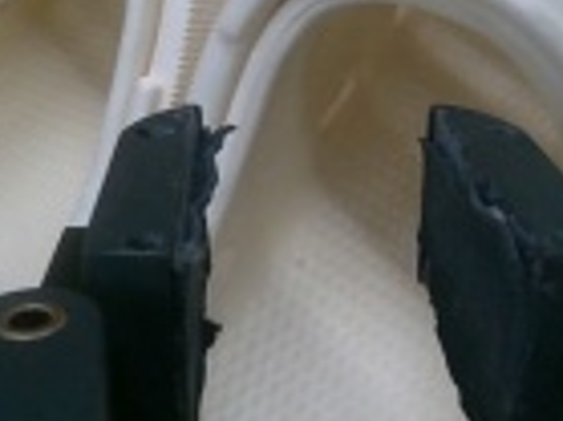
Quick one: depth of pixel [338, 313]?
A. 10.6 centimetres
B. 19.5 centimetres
B.
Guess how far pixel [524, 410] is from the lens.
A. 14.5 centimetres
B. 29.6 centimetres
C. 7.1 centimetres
C.
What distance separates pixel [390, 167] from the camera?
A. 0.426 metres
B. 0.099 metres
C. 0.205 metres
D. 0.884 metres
C.
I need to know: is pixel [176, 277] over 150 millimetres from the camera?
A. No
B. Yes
A.
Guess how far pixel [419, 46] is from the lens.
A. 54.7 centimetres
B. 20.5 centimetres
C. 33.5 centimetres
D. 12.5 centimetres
B.
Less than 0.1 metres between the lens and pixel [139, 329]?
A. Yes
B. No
A.
